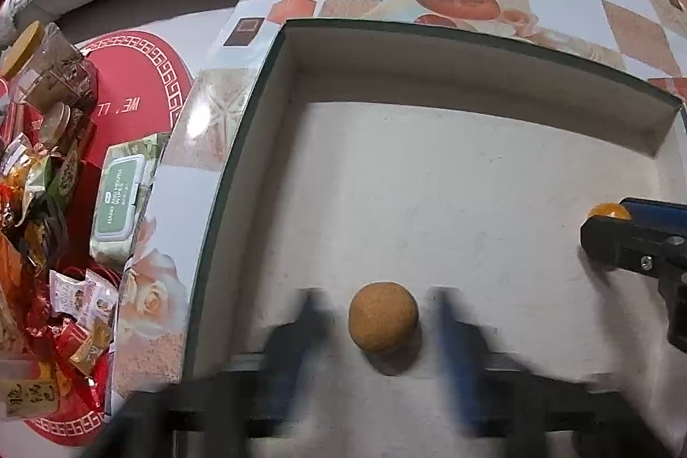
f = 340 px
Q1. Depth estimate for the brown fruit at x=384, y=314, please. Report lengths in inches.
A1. 4.2 in

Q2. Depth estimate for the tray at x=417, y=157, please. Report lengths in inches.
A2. 5.8 in

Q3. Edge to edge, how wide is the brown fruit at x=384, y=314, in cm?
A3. 2.3 cm

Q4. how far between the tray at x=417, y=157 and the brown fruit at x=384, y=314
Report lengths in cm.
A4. 7.1 cm

